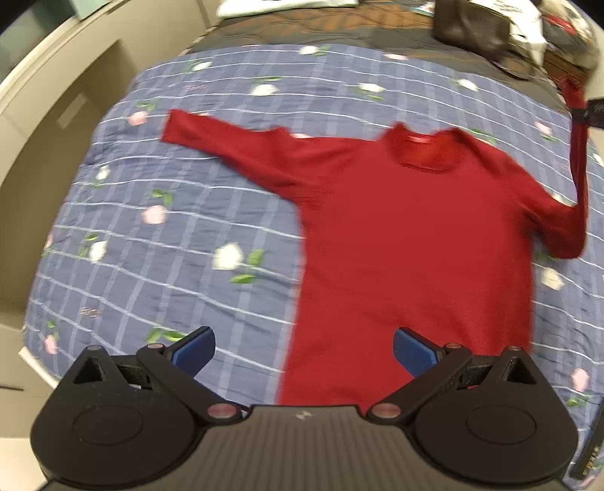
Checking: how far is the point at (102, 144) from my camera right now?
It's roughly 0.573 metres from the lens.
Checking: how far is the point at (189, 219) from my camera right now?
It's roughly 0.471 metres from the lens.
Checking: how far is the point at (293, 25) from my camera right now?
It's roughly 0.790 metres from the lens.
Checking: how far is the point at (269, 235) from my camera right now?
It's roughly 0.439 metres from the lens.
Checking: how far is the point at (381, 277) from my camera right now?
It's roughly 0.383 metres from the lens.
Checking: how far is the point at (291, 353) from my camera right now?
It's roughly 0.367 metres from the lens.
